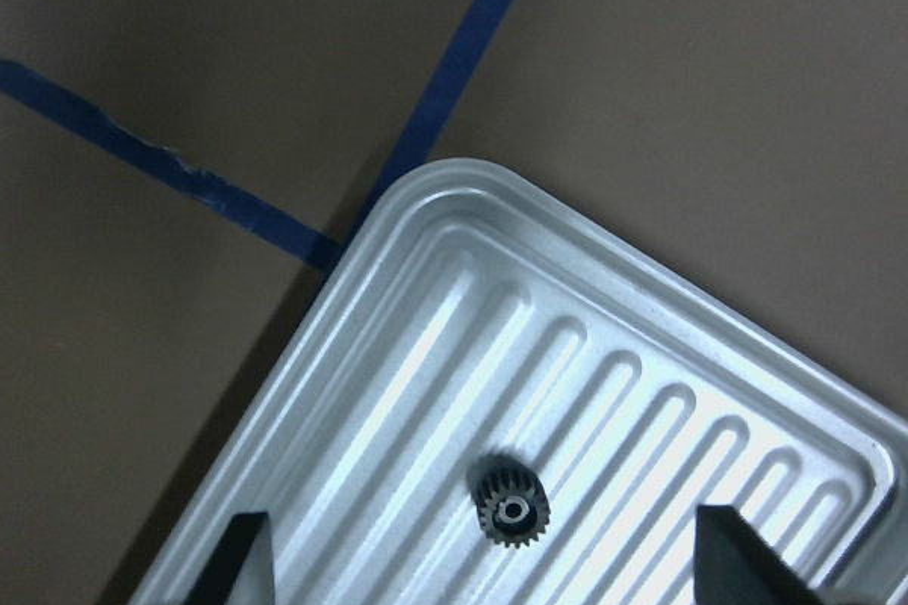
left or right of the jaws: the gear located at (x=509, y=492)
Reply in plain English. Relative to the end effector, the gear located at (x=509, y=492) falls on the right.
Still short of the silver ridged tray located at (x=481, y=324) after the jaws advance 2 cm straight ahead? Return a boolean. True
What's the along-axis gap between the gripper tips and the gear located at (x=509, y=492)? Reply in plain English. Depth-wise, along the approach, the gear located at (x=509, y=492) lies in front of the fingers by 4.3 cm.
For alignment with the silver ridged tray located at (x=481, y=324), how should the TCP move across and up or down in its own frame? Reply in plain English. Aligning the claw with the silver ridged tray located at (x=481, y=324) in the tool frame takes 0.4 cm right and 3.7 cm up.
